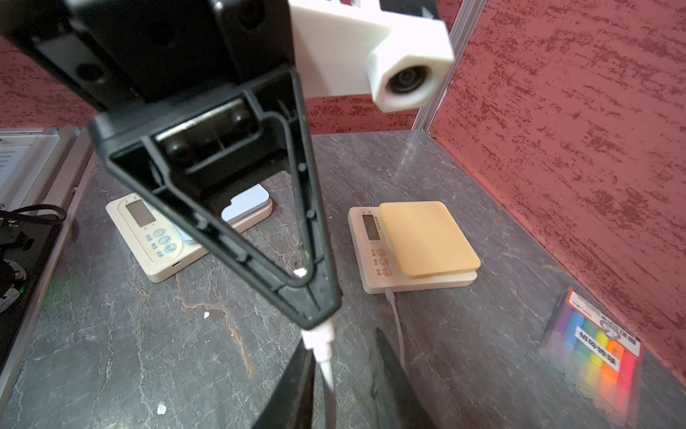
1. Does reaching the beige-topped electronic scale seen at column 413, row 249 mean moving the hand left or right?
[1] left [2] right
[2] right
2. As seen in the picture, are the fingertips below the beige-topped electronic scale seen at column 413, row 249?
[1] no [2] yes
[2] yes
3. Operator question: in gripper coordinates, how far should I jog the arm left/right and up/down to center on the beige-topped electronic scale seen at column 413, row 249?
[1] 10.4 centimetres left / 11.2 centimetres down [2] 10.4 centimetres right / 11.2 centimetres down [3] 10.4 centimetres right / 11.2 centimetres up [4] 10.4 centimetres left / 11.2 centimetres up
[2] 10.4 centimetres right / 11.2 centimetres down
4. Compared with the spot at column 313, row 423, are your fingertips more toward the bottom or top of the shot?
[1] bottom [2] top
[2] top
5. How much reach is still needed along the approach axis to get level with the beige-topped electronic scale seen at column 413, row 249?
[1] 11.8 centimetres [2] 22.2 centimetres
[2] 22.2 centimetres
